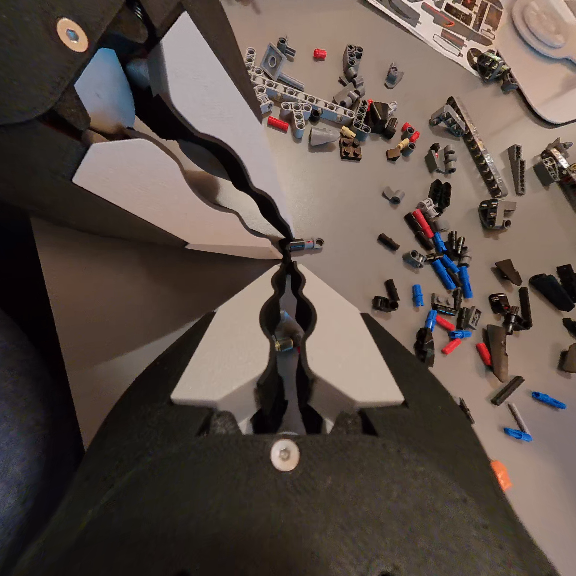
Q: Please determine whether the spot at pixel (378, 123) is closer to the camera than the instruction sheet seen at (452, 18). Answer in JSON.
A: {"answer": true}
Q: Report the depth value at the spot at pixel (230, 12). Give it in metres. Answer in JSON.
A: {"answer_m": 0.192}
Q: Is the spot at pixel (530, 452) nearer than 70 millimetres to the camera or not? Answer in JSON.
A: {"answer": false}
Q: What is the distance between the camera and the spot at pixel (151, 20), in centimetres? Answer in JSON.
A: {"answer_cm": 7.2}
